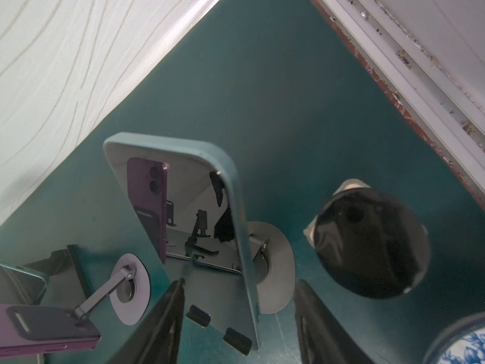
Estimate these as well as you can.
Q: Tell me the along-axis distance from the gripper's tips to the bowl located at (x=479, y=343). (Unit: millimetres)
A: 5 mm
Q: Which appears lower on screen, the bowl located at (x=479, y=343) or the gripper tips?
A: The bowl located at (x=479, y=343)
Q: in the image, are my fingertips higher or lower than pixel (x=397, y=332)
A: Higher
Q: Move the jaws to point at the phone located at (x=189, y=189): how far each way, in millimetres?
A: Left 18 mm, up 47 mm
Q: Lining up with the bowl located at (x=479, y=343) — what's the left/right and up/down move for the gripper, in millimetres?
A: Right 150 mm, down 57 mm
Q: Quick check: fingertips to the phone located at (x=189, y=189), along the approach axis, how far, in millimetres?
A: 7 mm
